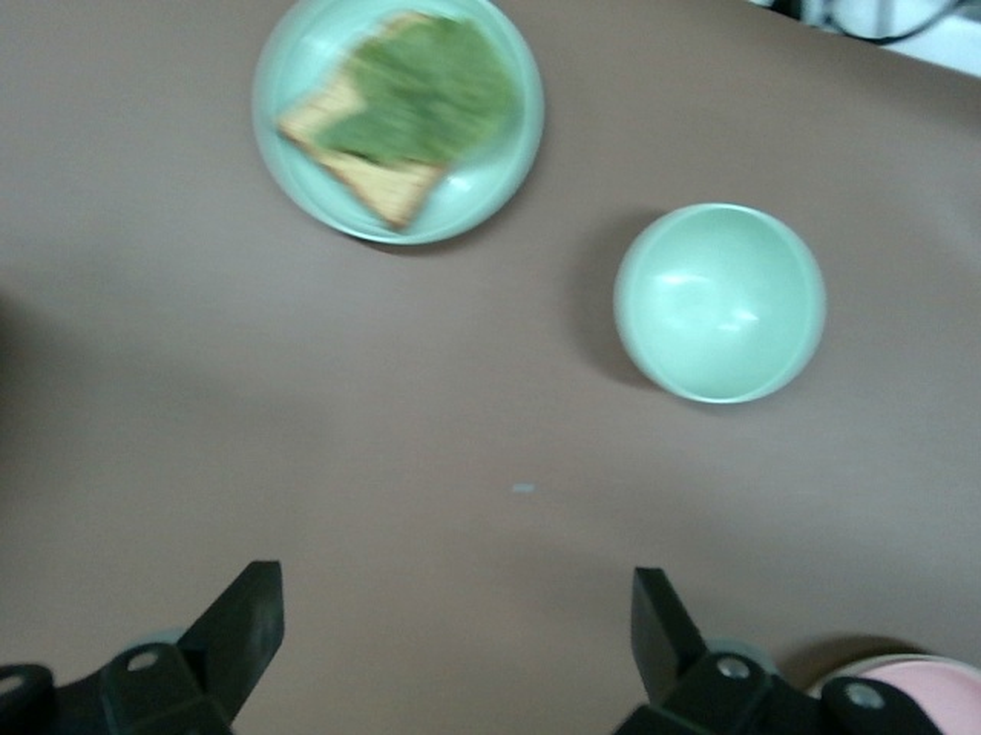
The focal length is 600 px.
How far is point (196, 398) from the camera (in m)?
0.450
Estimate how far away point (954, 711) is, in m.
0.437
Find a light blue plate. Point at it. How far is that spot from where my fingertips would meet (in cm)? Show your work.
Where the fingertips would meet: at (458, 598), depth: about 16.4 cm
Light blue plate: at (314, 37), depth: about 44.0 cm
Ahead = object depth - fingertip depth = 44.0 - 16.4 = 27.6 cm
Right of the fingertips: about -12.4 cm
Down from the fingertips: about -31.4 cm
Total distance = sqrt(ahead^2 + right^2 + down^2) = sqrt(27.6^2 + (-12.4)^2 + (-31.4)^2) = 43.6 cm
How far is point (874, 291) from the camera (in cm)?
45.4
